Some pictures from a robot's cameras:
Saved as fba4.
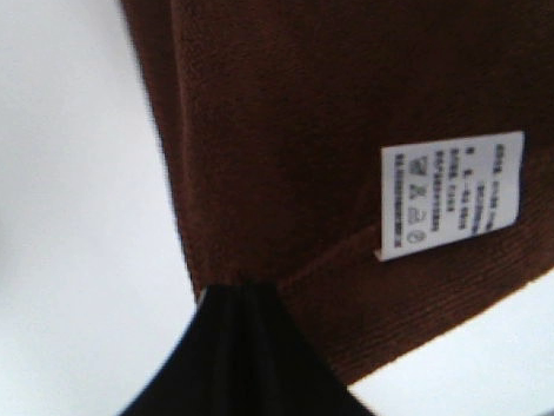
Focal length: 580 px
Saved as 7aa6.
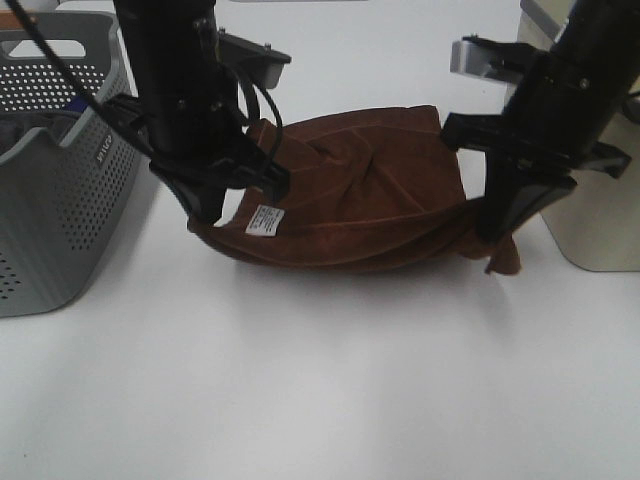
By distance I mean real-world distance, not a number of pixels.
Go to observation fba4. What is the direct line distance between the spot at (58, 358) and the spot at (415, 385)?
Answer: About 17.9 centimeters, straight-line.
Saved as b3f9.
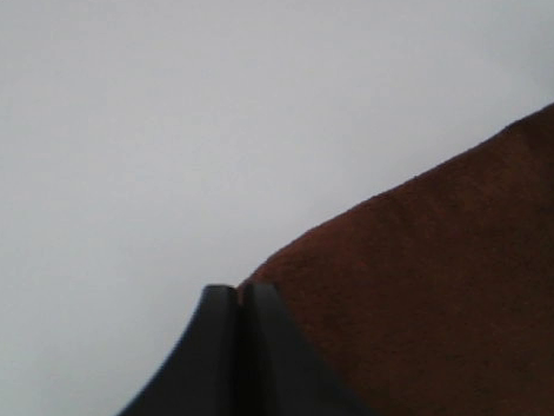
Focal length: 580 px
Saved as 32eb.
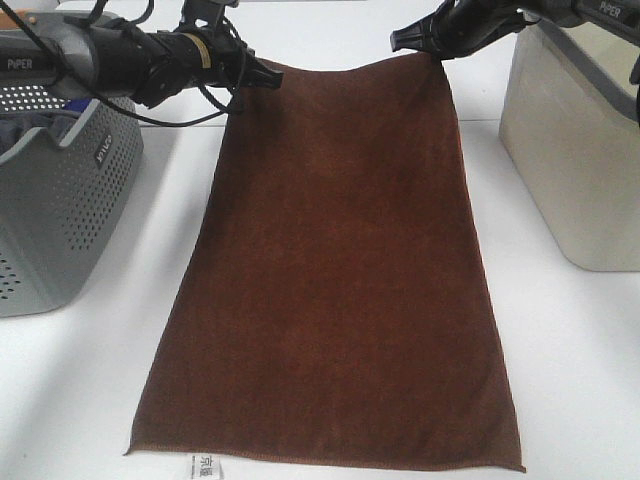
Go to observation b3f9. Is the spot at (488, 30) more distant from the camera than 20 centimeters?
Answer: Yes
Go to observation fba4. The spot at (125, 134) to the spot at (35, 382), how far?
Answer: 14.3 centimeters or so.
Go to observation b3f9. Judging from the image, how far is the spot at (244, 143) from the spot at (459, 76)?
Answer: 16.7 centimeters or so.
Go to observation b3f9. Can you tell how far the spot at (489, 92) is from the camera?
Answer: Around 41.6 centimeters.
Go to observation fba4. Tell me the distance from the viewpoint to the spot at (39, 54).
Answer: 24.4 centimeters, roughly.
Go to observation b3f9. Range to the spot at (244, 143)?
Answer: 40.4 centimeters or so.
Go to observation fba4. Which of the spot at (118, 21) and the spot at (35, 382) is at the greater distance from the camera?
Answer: The spot at (35, 382) lies farther out.
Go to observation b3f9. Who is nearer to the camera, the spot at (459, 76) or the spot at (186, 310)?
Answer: The spot at (186, 310) is in front.
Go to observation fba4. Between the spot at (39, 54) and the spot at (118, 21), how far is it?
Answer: Looks like 3.8 centimeters.
